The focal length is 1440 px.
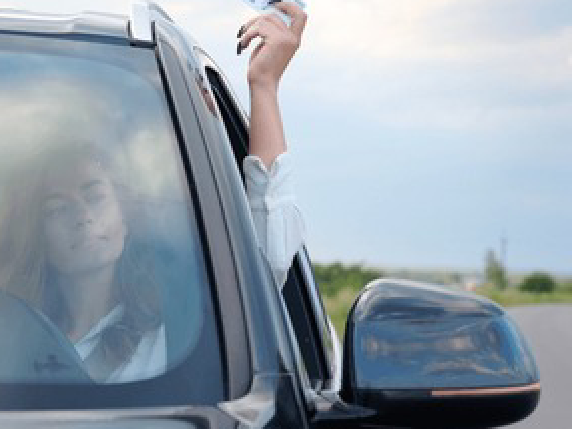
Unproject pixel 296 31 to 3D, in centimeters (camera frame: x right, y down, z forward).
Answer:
(2, -39, 306)

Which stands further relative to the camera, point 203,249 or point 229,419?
point 203,249

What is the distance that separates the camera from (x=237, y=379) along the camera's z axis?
184cm

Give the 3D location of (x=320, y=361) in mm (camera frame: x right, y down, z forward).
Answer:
(78, 340, 3331)

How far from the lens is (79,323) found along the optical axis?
6.54ft

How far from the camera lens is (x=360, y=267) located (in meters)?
48.2

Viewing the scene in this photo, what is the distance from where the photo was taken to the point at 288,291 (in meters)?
3.36

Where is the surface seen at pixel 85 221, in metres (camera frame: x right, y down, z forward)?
(-0.29, 0.01, 2.08)

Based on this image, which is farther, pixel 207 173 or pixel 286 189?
pixel 286 189

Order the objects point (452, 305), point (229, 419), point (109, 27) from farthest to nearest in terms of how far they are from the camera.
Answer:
point (109, 27) > point (452, 305) > point (229, 419)

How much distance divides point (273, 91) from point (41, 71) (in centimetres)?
87

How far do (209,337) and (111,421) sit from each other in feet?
0.87

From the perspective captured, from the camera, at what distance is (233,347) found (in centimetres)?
189

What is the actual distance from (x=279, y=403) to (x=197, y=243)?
294 mm

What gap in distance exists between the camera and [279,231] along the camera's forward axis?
2.74 meters

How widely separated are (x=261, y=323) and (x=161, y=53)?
588 millimetres

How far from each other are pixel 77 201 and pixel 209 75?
78 centimetres

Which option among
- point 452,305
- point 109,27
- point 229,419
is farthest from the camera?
point 109,27

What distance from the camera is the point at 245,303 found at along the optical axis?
1.95m

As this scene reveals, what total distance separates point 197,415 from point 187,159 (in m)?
0.52

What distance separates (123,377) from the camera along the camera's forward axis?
6.05 ft

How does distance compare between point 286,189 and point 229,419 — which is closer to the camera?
point 229,419

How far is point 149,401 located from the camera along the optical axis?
5.82 ft
